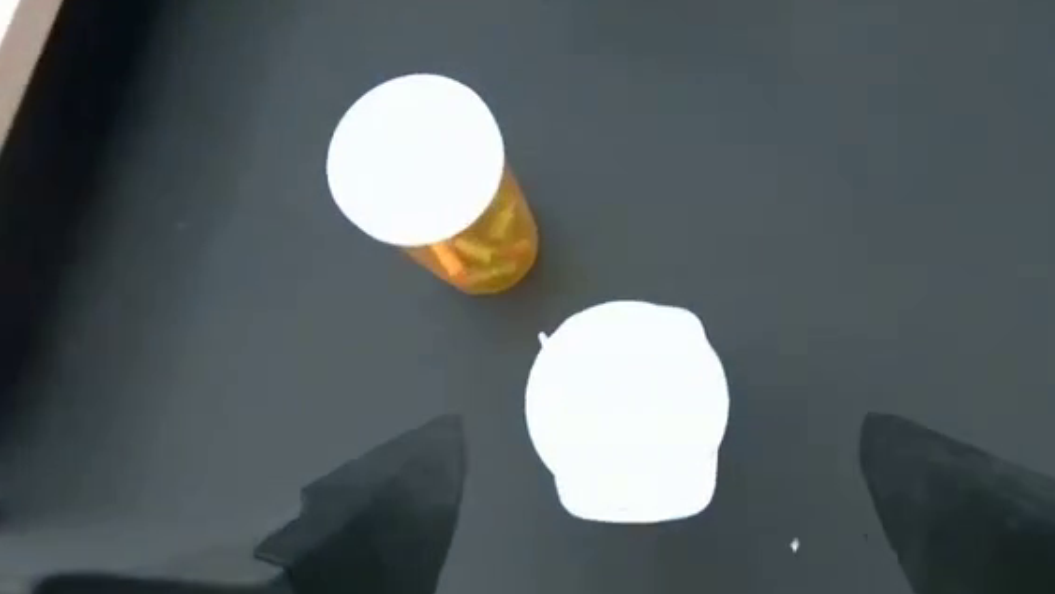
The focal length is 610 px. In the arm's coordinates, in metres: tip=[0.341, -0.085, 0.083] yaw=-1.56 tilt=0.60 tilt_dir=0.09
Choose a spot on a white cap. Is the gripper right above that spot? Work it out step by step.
White cap: at (416, 156)
Spot straight below the gripper: (657, 448)
Offset right in the picture ≈ -0.061 m
Offset up in the picture ≈ 0.076 m
Picture right, in the arm's axes = (cos(yaw), sin(yaw)) = (cos(-1.56), sin(-1.56)) = (0.011, -1.000)
Picture up, in the arm's axes = (-sin(yaw), cos(yaw)) = (1.000, 0.011)
Move = offset right × picture right + offset up × picture up = -0.061 × (0.011, -1.000) + 0.076 × (1.000, 0.011) = (0.075, 0.062) m
Goal = tip + move = (0.341, -0.085) + (0.075, 0.062) = (0.416, -0.023) m
Length of the move = √(0.075² + 0.062²) = 0.097 m
Lined up (within 0.02 m)? 0.097 ≥ 0.02, so no
